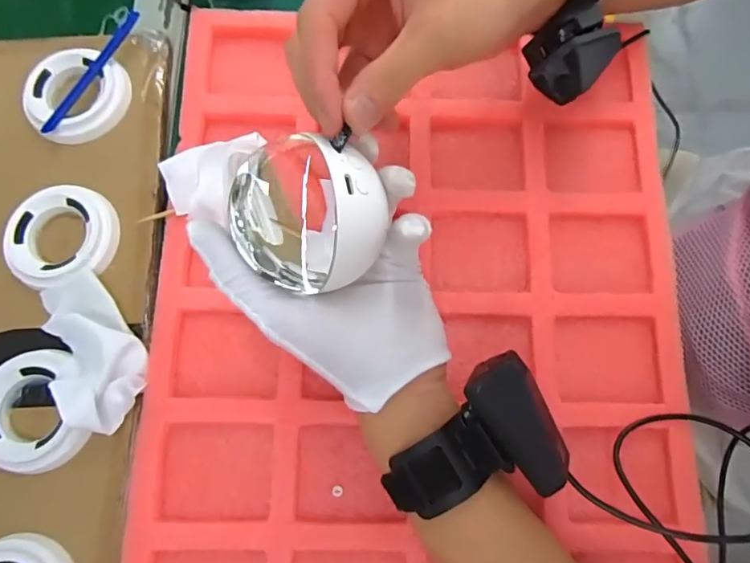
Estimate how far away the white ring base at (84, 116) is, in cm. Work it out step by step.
Edge pixels: (22, 94), (132, 94)
Actual size ≈ 7.8 cm
Size in pixels = 132 − 22 = 110 px
Focal length ≈ 480 px
Distance from the camera = focal length × actual size ÷ size in pixels = 480 × 7.8 ÷ 110 = 34.0 cm
